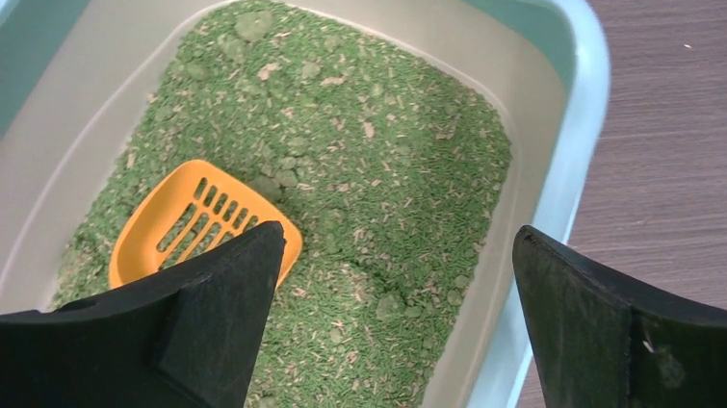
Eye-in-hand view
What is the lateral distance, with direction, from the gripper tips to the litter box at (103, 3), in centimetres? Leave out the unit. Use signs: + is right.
-19

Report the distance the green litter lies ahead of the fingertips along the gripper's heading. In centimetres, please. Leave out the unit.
17

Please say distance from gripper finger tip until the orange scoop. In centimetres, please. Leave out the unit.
20

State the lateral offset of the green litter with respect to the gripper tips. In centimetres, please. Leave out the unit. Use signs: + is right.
-8

